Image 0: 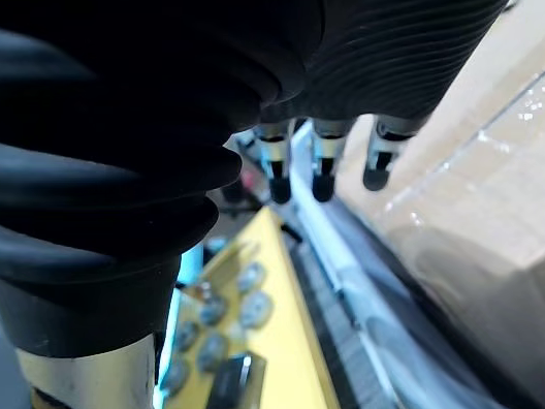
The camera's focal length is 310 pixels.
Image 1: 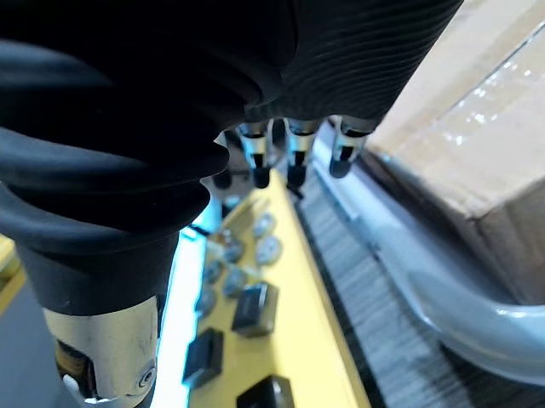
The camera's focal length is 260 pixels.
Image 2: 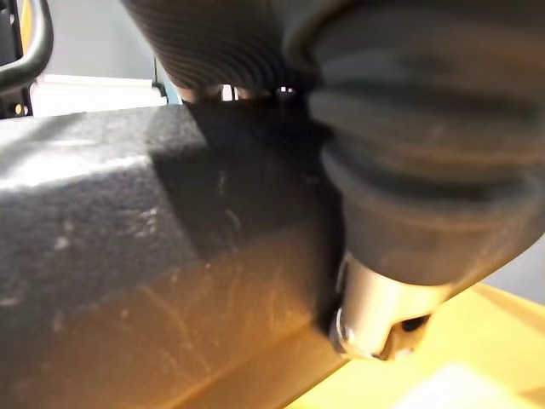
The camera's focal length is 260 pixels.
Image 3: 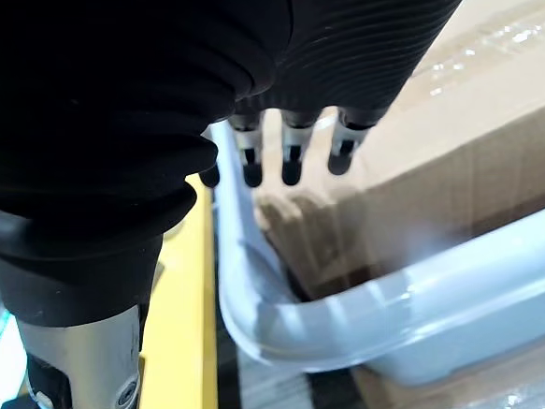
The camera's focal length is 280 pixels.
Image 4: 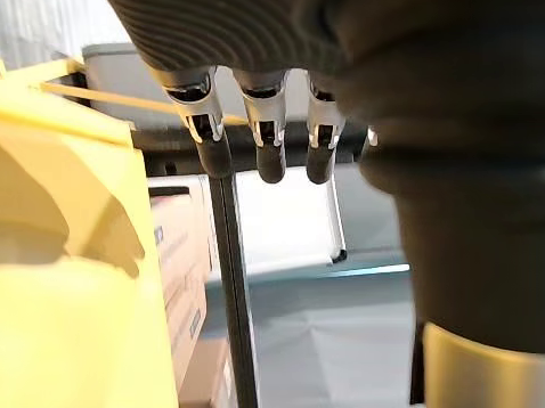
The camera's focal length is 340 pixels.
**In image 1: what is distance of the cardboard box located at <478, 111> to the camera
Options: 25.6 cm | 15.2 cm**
15.2 cm

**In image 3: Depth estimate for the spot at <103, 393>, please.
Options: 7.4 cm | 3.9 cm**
7.4 cm

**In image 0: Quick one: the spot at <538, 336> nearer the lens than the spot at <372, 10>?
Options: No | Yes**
No

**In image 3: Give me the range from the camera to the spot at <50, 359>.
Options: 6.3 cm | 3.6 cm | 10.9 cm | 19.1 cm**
6.3 cm

